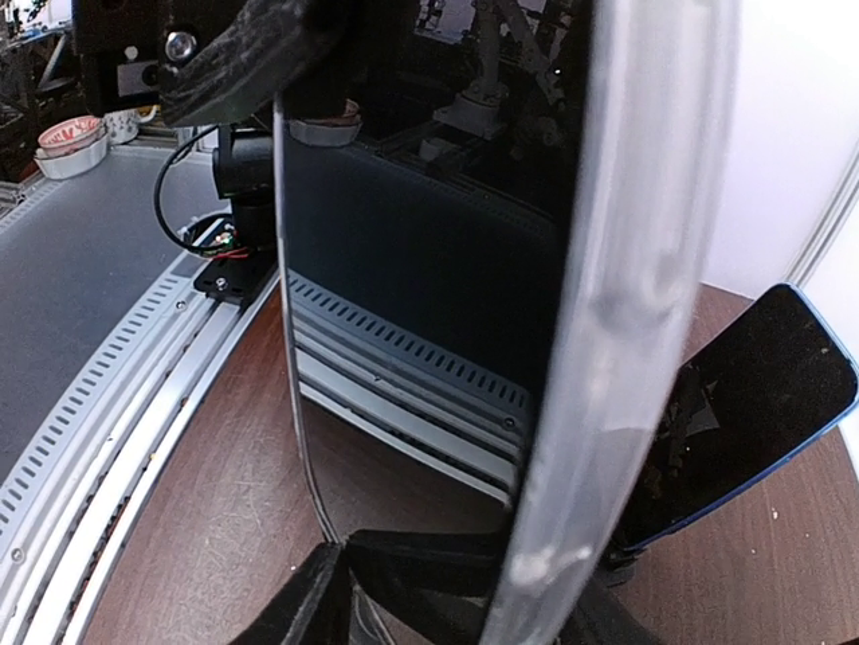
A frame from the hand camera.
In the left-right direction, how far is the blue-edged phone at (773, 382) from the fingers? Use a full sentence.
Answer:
The lateral shift required before the jaws line up with the blue-edged phone at (773, 382) is 144 millimeters right.
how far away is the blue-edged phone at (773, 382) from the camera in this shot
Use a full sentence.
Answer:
The z-distance from the camera to the blue-edged phone at (773, 382) is 158 millimeters.
